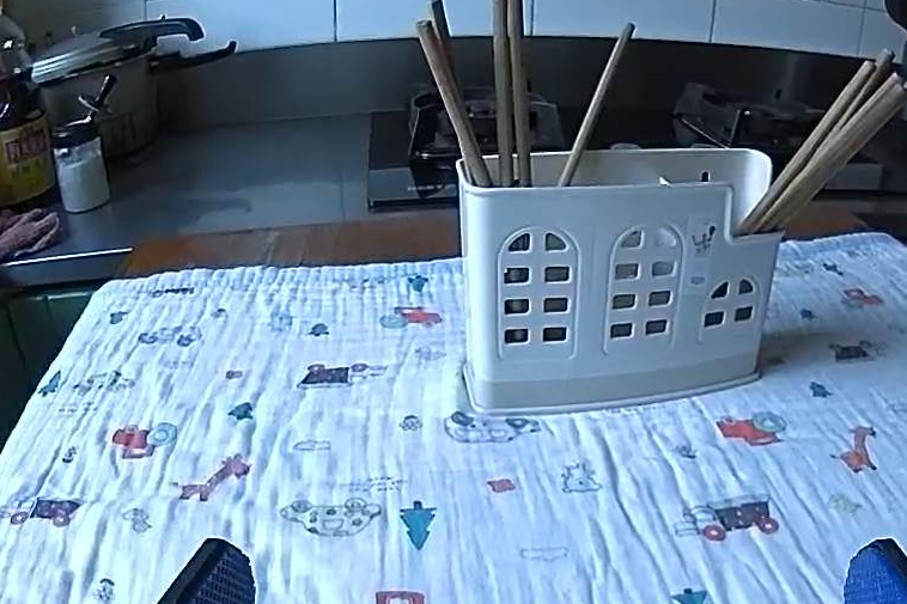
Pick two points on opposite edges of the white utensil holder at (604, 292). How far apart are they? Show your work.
Actual size ≈ 15.8 cm
Opposite edges: (617, 149), (626, 404)
Size in pixels = √((626 − 617)² + (404 − 149)²) = 255 px
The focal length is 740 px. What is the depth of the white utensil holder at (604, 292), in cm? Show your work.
Depth = focal length × actual size / size in pixels = 740 × 15.8 / 255 = 45.9 cm
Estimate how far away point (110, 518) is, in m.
0.337
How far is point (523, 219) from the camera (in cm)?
38.7
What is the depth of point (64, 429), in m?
0.405
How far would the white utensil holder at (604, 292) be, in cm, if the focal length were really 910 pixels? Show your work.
Depth = focal length × actual size / size in pixels = 910 × 15.8 / 255 = 56.4 cm
